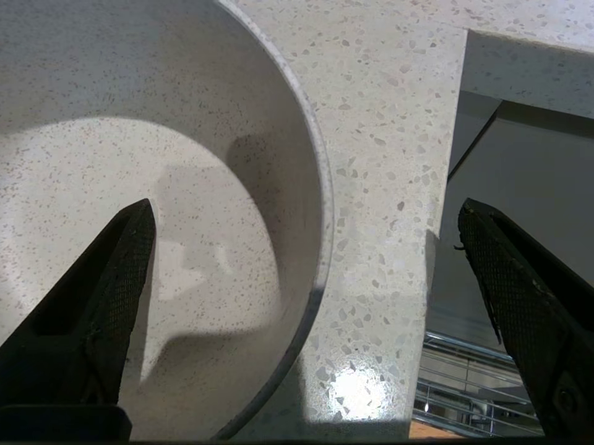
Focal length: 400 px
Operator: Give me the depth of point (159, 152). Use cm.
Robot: 16.2cm, roughly.
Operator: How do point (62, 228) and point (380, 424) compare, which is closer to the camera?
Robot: Point (380, 424) is nearer.
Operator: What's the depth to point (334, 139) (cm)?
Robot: It's about 17.4cm away.
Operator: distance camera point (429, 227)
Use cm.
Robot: The depth is 15.5cm.
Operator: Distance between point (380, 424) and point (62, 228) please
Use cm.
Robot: roughly 13.4cm
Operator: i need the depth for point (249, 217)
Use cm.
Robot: It's about 15.5cm away.
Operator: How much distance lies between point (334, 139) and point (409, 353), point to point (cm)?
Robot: About 9.1cm, straight-line.
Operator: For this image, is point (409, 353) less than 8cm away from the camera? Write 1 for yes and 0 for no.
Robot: 0
